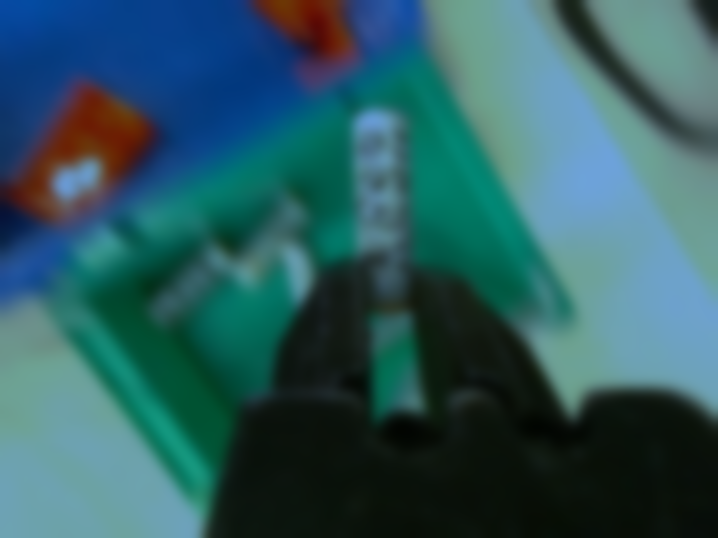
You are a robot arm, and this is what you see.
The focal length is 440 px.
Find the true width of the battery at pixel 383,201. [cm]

1.3

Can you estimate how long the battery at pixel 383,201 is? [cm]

4.8

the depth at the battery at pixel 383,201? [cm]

10.1

